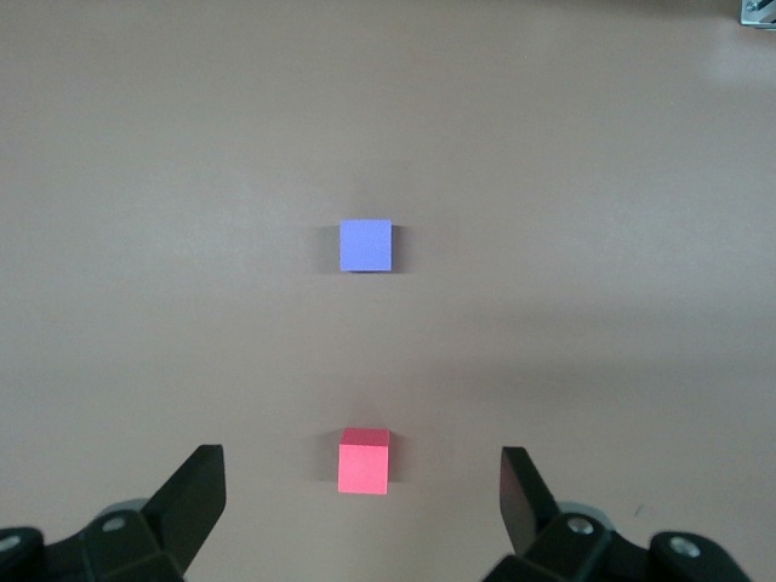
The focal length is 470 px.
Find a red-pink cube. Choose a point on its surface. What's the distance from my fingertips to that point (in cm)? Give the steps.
Where the fingertips would meet: at (362, 473), depth ≈ 16.4 cm
Red-pink cube: at (364, 461), depth ≈ 58.1 cm
Ahead = object depth - fingertip depth = 58.1 - 16.4 = 41.7 cm
Right of the fingertips ≈ -2.4 cm
Down from the fingertips ≈ 14.2 cm
Straight-line distance = √(ahead² + right² + down²) = √(41.7² + (-2.4)² + 14.2²) = 44.1 cm
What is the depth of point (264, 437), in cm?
63.4
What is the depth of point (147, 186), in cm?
61.4
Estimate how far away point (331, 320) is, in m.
0.625
